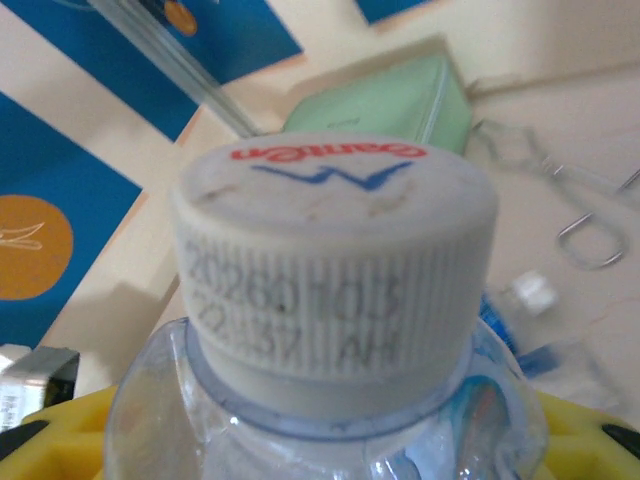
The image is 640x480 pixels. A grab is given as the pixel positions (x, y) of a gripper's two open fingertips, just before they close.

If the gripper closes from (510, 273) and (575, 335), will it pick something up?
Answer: Yes

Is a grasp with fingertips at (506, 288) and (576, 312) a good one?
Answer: Yes

